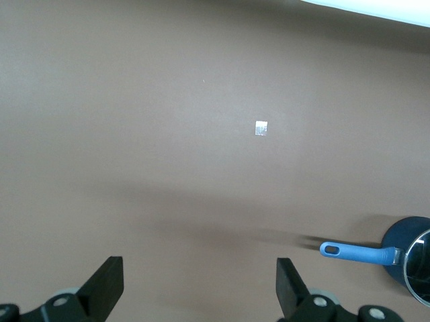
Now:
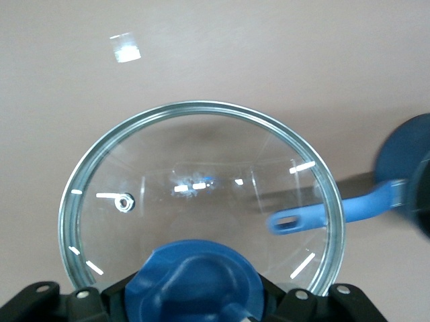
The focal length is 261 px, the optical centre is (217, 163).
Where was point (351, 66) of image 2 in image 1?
[380, 175]
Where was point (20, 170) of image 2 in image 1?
[173, 171]
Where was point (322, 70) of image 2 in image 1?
[363, 172]
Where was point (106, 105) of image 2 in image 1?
[239, 152]
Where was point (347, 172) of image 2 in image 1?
[364, 238]
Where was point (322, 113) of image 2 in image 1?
[357, 196]
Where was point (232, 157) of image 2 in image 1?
[299, 205]
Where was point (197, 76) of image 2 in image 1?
[295, 153]
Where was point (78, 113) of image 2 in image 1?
[222, 151]
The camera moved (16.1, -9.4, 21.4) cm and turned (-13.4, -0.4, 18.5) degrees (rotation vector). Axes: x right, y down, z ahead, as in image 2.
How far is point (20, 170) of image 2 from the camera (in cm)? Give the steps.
In image 1: (173, 171)
Lens distortion: small
Corrected for the turn = (173, 171) rotated by (13.4, 0.4, -18.5) degrees = (169, 124)
Shift in x = 169 - 20 = 149 px
Pixels from centre = 169 - 217 = -48 px
Depth = (focal length * move right - pixels from centre * move ahead) / shift = (261 * 16.1 - (-48) * 21.4) / 149 = (4202.1 - (-1027.2)) / 149 = 5229.3 / 149 = 35.1 cm
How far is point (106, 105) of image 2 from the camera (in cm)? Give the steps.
In image 1: (239, 152)
Lens distortion: small
Corrected for the turn = (239, 152) rotated by (13.4, 0.4, -18.5) degrees = (227, 83)
Shift in x = 227 - 106 = 121 px
Pixels from centre = 227 - 217 = 10 px
Depth = (focal length * move right - pixels from centre * move ahead) / shift = (261 * 16.1 - 10 * 21.4) / 121 = (4202.1 - 214) / 121 = 3988.1 / 121 = 33.0 cm
